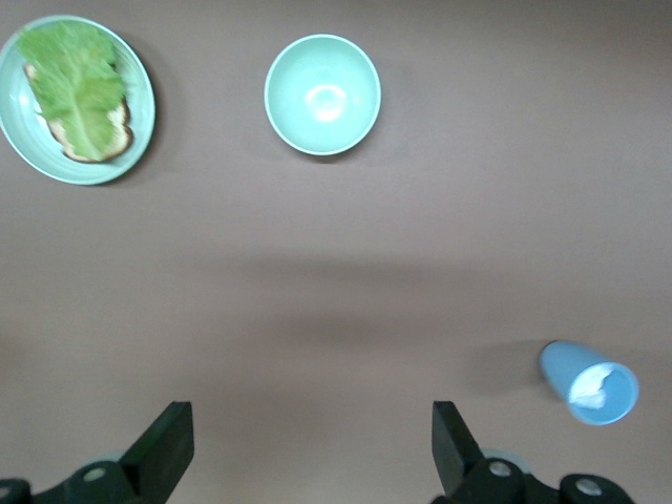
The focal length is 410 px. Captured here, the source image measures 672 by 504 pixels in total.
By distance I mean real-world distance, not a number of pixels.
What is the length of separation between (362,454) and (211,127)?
51.2 cm

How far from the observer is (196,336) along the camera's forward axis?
0.579 meters

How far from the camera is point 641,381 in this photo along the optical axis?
1.903 ft

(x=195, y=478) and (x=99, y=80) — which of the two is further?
(x=195, y=478)

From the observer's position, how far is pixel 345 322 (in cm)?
57.2

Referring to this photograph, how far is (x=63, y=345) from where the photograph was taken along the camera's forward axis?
586 mm

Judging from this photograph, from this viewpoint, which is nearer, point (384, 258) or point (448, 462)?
point (448, 462)

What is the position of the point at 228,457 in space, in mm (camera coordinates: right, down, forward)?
(-168, 304, 612)

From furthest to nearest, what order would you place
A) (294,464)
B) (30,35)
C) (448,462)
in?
(294,464) > (30,35) > (448,462)

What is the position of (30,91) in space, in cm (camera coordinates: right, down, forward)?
(-39.5, -21.1, 51.7)

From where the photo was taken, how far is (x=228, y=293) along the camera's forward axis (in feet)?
1.861

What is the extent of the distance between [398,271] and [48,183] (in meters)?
0.489

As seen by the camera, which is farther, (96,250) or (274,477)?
(274,477)

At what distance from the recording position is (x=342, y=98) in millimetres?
508

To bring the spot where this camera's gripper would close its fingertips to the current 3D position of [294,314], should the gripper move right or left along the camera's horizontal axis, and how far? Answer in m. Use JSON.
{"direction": "left", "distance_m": 0.052}

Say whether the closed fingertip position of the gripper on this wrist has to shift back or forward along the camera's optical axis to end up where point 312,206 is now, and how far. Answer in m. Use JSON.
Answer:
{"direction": "forward", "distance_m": 0.380}

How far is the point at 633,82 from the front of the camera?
1.674ft

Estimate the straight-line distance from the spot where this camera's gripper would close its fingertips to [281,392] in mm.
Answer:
454

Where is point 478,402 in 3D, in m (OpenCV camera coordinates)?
(0.202, 0.213, 0.589)

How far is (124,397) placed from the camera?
59.8 cm

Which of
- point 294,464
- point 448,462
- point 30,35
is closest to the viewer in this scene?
point 448,462

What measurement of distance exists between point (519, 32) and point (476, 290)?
1.094 feet

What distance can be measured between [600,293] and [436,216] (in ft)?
0.834

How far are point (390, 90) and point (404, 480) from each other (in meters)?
0.560

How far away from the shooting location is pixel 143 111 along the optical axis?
0.521m

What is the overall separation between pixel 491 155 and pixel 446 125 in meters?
0.072

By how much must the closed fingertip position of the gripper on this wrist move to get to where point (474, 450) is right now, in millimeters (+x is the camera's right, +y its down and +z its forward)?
(49, -6, -48)
